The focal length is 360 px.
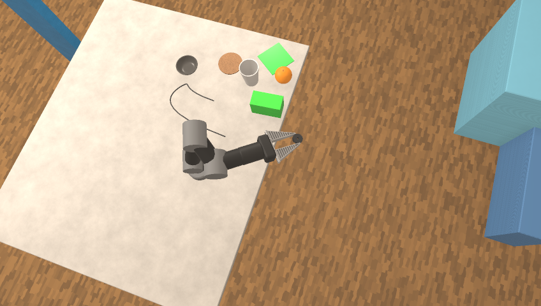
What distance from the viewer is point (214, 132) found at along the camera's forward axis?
129.0 centimetres

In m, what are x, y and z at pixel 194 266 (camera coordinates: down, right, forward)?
(0.366, -0.243, 1.162)

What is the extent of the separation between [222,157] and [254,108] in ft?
1.164

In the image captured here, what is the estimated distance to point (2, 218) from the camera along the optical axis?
124.8cm

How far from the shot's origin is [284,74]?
1.281 meters

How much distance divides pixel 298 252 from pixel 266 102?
1057 mm

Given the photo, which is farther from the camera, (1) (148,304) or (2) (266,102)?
(1) (148,304)

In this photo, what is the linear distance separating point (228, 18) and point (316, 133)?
3.338 feet

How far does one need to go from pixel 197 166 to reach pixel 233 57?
48.4 centimetres

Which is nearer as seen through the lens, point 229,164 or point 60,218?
point 229,164

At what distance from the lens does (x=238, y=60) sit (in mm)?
1368

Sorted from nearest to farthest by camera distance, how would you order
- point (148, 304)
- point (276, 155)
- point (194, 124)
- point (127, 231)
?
point (194, 124), point (276, 155), point (127, 231), point (148, 304)

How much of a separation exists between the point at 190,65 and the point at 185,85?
85 millimetres

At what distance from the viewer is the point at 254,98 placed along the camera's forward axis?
1242 mm

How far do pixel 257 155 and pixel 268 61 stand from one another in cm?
51.8

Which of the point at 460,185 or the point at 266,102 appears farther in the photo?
the point at 460,185

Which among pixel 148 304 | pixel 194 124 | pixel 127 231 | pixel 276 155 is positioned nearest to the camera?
pixel 194 124

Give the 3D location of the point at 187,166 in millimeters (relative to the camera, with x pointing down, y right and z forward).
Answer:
(40, -256, 1118)

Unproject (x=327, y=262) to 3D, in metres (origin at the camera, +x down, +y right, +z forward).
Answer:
(0.599, 0.311, 1.966)

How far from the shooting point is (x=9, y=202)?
126.4 cm

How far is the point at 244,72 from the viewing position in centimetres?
131.4

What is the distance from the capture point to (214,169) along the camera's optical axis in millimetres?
939

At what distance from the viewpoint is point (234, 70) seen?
1.357 meters
